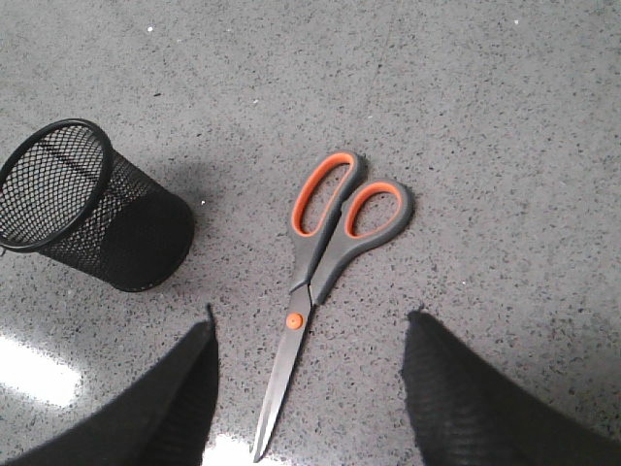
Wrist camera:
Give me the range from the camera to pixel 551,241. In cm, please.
26.7cm
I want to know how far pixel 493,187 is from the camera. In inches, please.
11.5in
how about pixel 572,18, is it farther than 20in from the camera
no
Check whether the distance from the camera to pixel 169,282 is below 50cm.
yes
